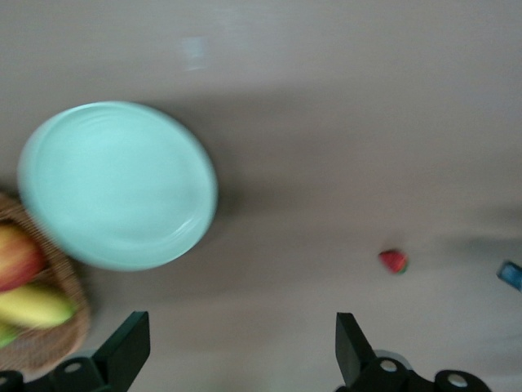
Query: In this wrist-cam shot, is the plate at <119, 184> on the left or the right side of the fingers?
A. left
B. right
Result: A.
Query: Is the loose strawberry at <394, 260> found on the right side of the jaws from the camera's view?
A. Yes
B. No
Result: A.
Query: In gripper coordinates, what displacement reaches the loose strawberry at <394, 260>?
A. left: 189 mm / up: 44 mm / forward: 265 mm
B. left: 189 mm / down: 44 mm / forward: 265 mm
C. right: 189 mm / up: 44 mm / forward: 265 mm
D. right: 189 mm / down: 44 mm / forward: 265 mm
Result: D.
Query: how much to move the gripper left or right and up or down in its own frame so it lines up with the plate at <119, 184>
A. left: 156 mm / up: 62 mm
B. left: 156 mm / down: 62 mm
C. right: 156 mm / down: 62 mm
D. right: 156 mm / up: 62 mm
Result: A.
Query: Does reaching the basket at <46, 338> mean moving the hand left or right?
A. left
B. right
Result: A.
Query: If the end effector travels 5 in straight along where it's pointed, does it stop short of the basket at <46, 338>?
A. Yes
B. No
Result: A.
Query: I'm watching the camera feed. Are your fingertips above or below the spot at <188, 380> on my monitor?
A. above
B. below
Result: A.
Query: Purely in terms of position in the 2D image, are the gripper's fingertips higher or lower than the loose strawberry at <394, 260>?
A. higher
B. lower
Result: B.
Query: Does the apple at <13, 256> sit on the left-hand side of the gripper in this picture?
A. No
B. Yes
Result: B.
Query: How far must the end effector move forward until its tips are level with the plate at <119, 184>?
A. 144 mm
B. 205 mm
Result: B.
